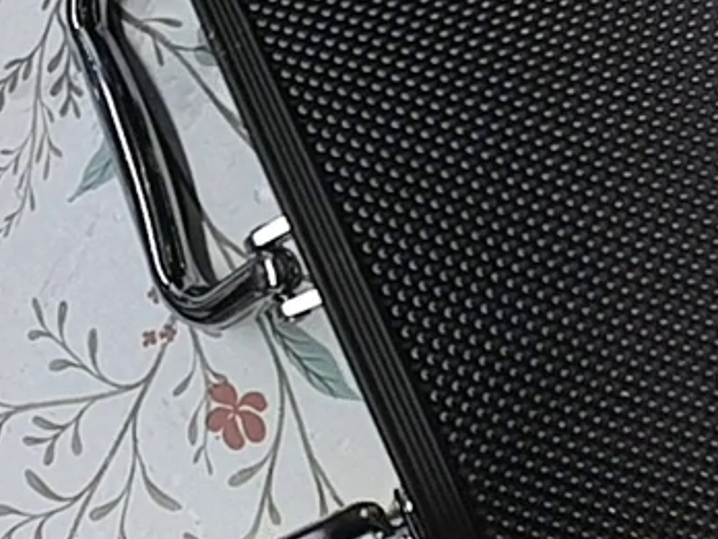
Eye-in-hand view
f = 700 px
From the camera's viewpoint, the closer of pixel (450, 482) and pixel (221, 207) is pixel (450, 482).
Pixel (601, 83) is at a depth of 9.3 centimeters.
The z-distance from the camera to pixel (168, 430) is 15.7 centimeters.
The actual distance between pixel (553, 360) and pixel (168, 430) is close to 10.0 centimeters.
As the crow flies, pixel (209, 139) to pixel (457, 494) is 10.6 centimeters.
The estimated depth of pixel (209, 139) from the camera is 16.2 centimeters.
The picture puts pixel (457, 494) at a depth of 8.9 centimeters.
